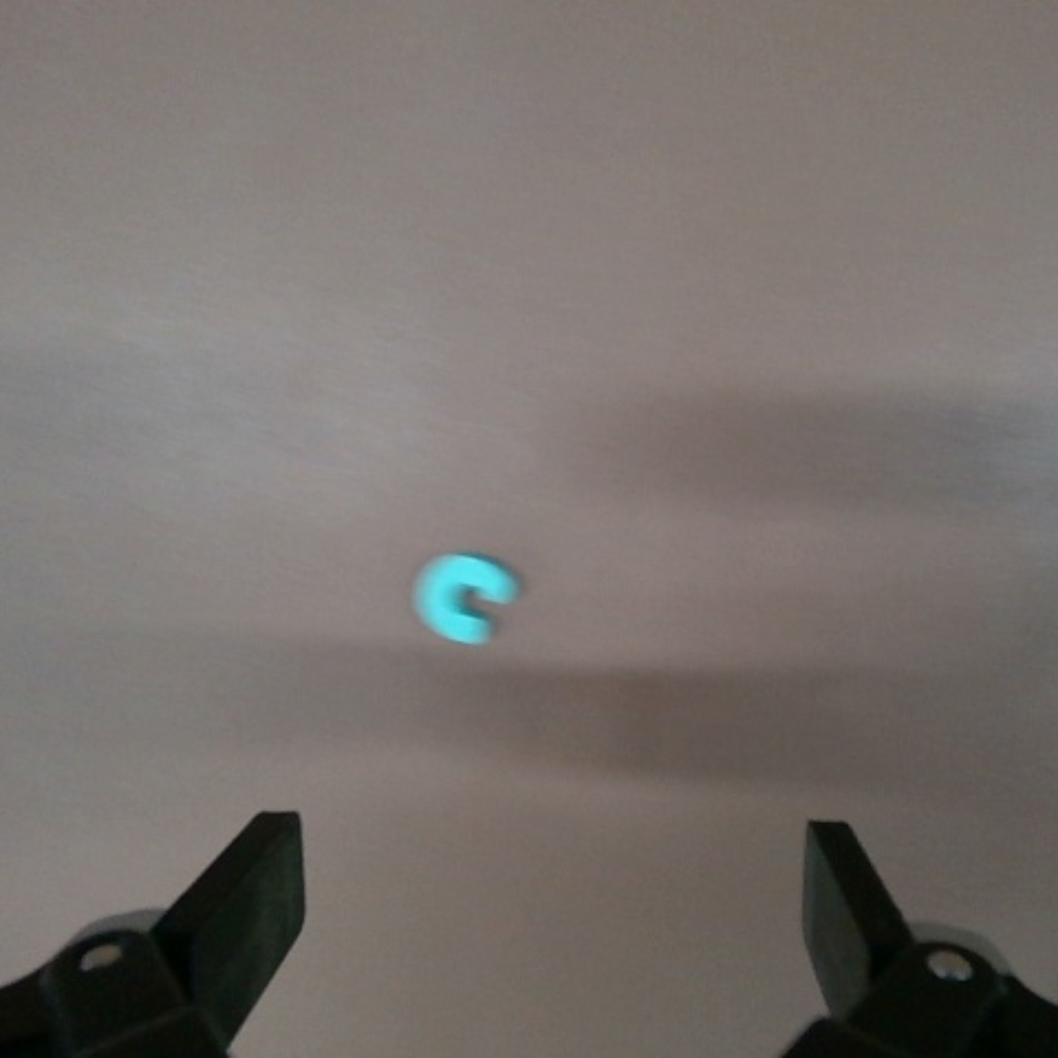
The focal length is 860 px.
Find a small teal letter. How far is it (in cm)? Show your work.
Pixel: (463, 602)
Opposite edges: (436, 634), (486, 556)
Apparent size = √((486 − 436)² + (634 − 556)²) = 93 px
Physical size ≈ 2.8 cm
Distance from the camera = focal length × physical size / apparent size = 860 × 2.8 / 93 = 25.9 cm
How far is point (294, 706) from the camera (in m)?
0.26
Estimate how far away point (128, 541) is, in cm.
24.9
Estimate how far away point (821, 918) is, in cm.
13.7
